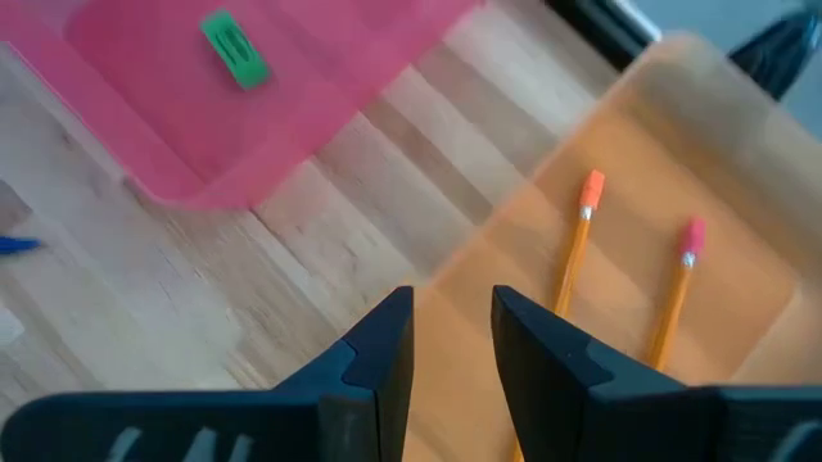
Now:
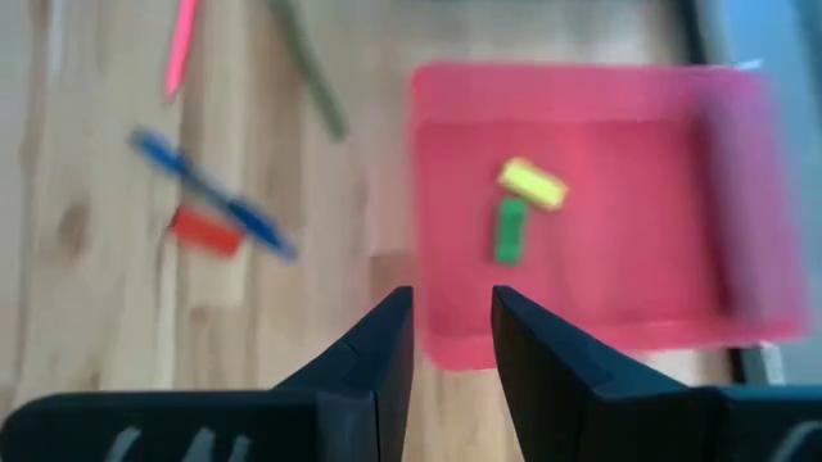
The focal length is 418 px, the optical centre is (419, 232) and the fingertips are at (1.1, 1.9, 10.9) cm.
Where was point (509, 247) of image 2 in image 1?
[242, 62]
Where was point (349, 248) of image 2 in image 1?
[91, 195]
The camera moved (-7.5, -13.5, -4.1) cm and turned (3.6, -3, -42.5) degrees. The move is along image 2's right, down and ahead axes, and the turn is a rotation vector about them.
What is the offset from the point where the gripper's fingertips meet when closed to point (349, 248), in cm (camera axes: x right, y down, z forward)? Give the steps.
Same point in image 1: (91, 195)
Lens distortion: small
Without the rotation = (91, 195) rotated by (-3.6, 3, 42.5) degrees = (224, 27)
Parallax in y = 27 − 248 = -221 px
Pixels from centre = 27 − 232 = -205 px
Depth = (focal length × move down − pixels from centre × move ahead) ÷ parallax = (418 × (-13.5) − (-205) × (-4.1)) ÷ (-221) = (-5643 − 840.5) ÷ (-221) = -6483.5 ÷ (-221) = 29.3 cm
Right of the camera = (x − centre x) × depth ÷ focal length = (349 − 419) × 29.3 ÷ 418 = -4.9 cm
Down from the camera = (y − centre y) × depth ÷ focal length = (248 − 232) × 29.3 ÷ 418 = 1.1 cm
Offset = (right, down, depth) − fingertips = (-4.9, 1.1, 29.3) − (1.1, 1.9, 10.9) = (-6.0, -0.8, 18.4) cm
Between the fingers? no
